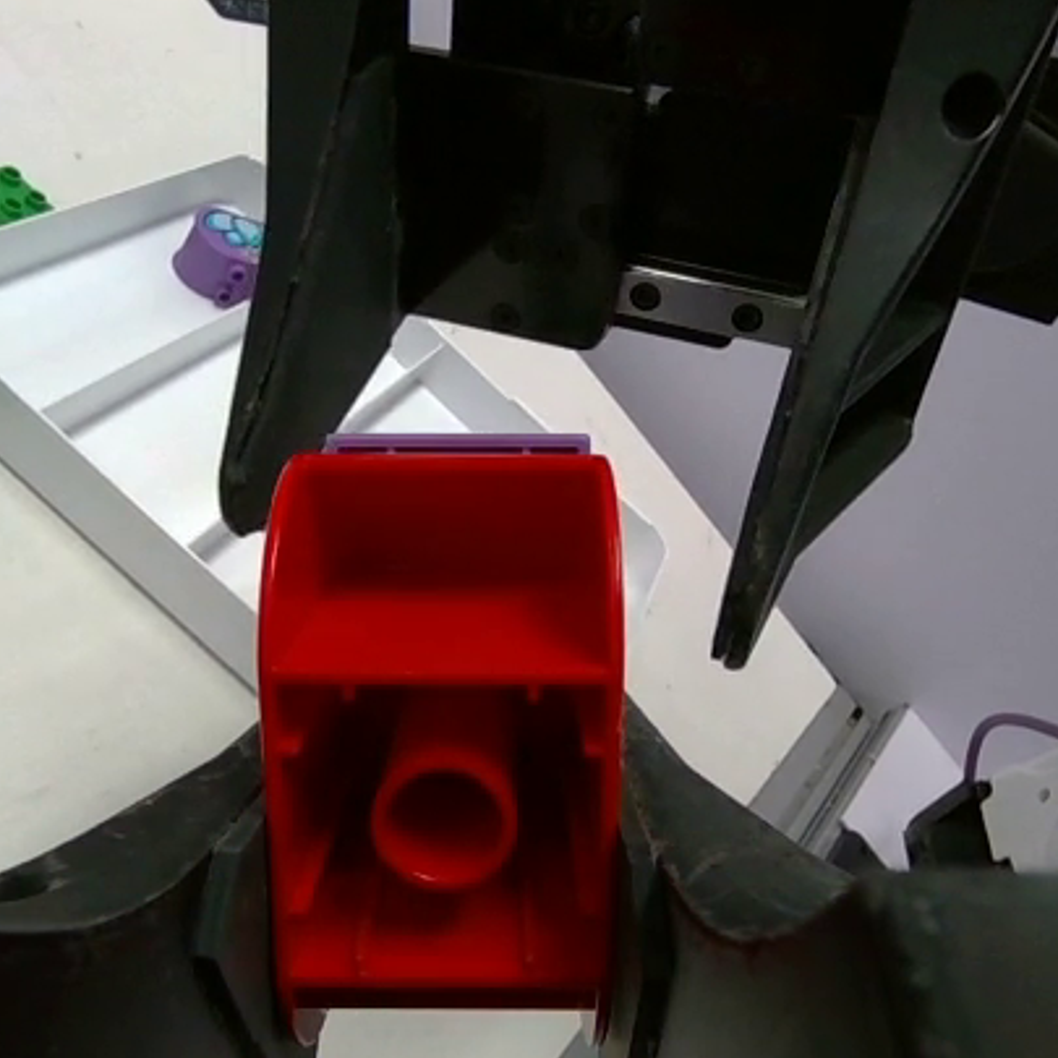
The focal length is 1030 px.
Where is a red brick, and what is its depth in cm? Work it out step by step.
Pixel: (445, 711)
Opposite edges: (441, 453), (441, 1007)
Size in the image = 1007 - 453 = 554 px
Real size ≈ 5.5 cm
Depth = focal length · real size / size in the image = 1030 · 5.5 / 554 = 10.2 cm
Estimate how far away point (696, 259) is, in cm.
19.6
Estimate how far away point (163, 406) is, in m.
0.499
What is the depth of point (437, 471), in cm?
10.3
